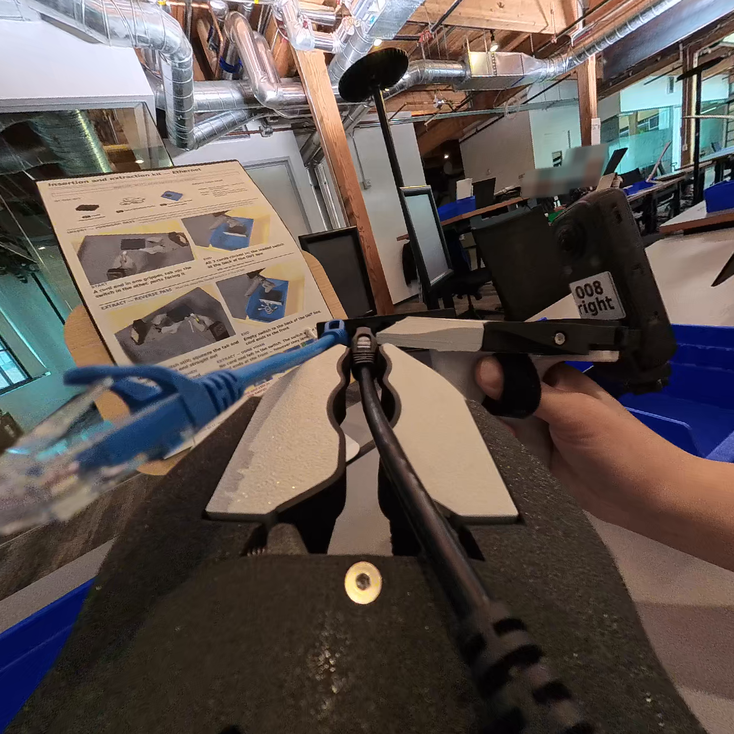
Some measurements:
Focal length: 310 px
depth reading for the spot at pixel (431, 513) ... 6.4 cm.
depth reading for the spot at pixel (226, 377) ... 8.0 cm.
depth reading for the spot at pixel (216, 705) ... 3.8 cm.
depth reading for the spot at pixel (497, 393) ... 16.8 cm.
